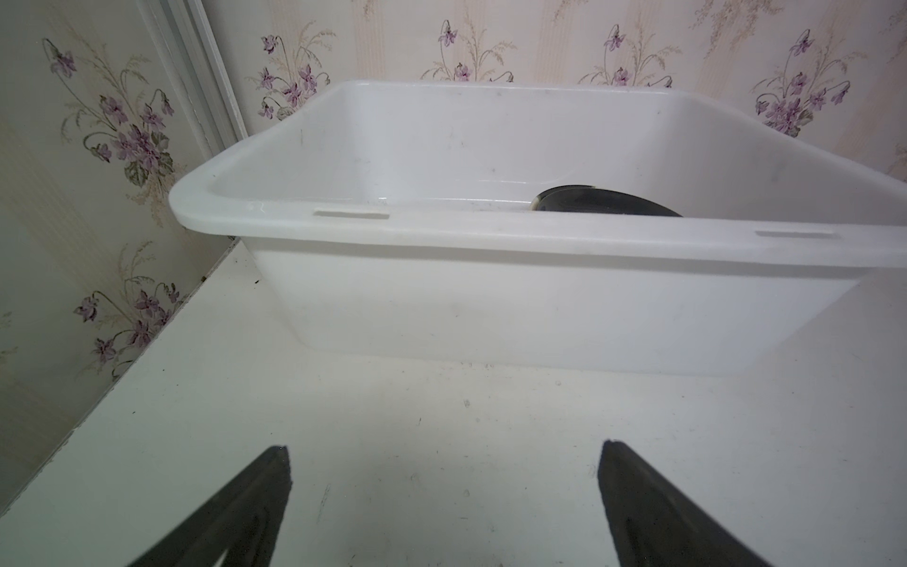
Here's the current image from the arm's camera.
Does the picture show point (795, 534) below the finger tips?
Yes.
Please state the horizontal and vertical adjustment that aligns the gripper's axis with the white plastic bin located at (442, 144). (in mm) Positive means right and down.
-1, -48
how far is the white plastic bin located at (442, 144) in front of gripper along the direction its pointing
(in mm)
385
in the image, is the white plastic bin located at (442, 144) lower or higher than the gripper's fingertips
Higher.
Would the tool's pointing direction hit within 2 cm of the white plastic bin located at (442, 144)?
No.
